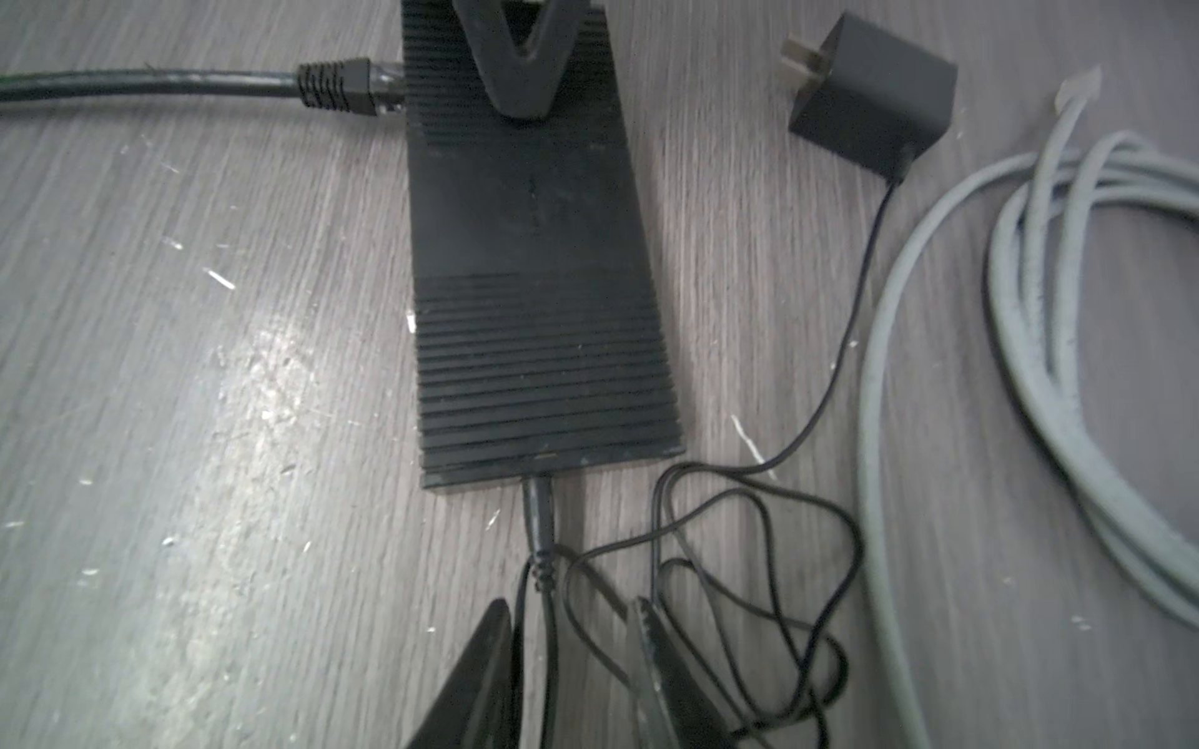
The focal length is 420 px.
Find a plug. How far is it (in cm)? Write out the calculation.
Position in the image: (872, 87)
Edges: (781, 53), (943, 133)
Size in pixels = sqrt((943 - 781)^2 + (133 - 53)^2) = 181 px
Actual size ≈ 6.8 cm
Depth = focal length * actual size / size in pixels = 420 * 6.8 / 181 = 15.8 cm
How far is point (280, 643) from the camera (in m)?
0.108
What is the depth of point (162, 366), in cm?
12.0
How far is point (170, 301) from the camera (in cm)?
12.4
